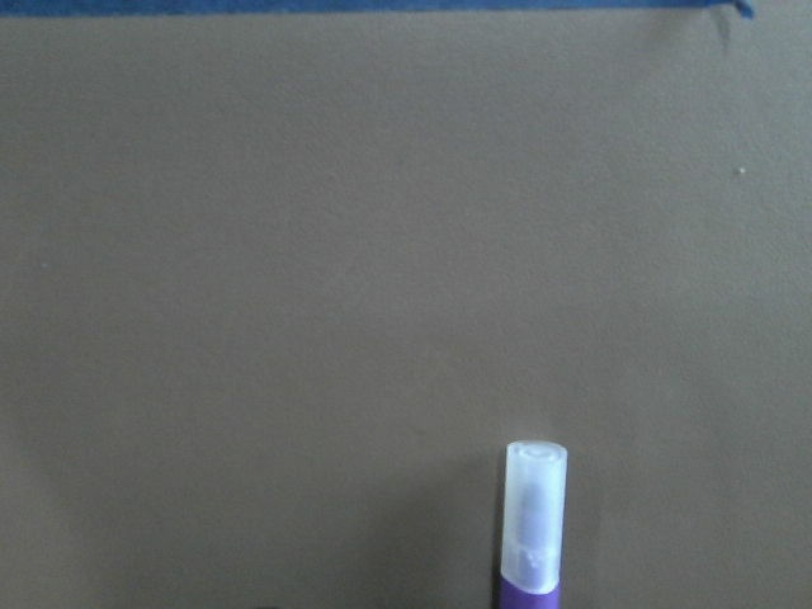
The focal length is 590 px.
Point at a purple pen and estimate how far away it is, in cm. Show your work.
Position in the image: (537, 463)
Endpoints: (504, 524), (562, 527)
Span in the image = √((562 - 504)² + (527 - 524)²) = 58 px
Real span ≈ 1.5 cm
Depth = focal length × real span / span in the image = 590 × 1.5 / 58 = 15.3 cm
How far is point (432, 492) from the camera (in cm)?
16.2
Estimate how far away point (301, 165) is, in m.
0.150
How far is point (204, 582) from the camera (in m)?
0.162
